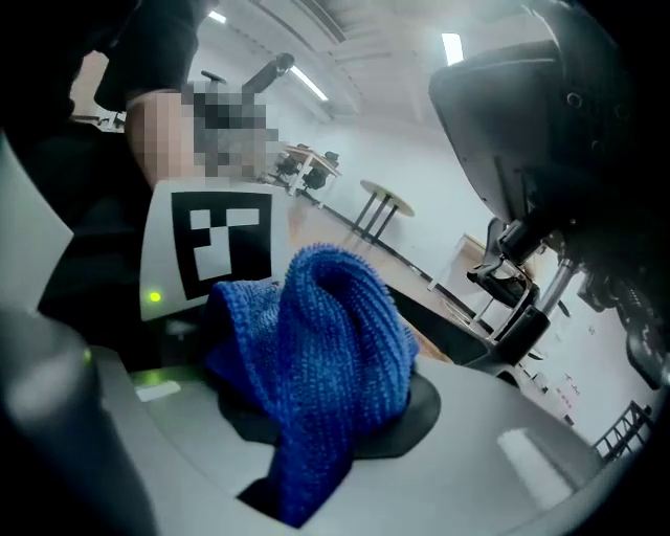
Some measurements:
camera range to the spot at pixel <376, 120>:
2.72 m
Euclidean distance the spot at pixel <376, 144> to the spot at pixel <405, 182>:
1.08 m
the spot at pixel <338, 190> or the spot at pixel <405, 182> farther away:
the spot at pixel <338, 190>
farther from lens, the spot at pixel <459, 291> or the spot at pixel <376, 144>:
the spot at pixel <376, 144>
distance the spot at pixel <412, 254> to the spot at pixel <376, 120>:
3.03 m
distance camera to the spot at pixel <412, 254>:
2.50 m
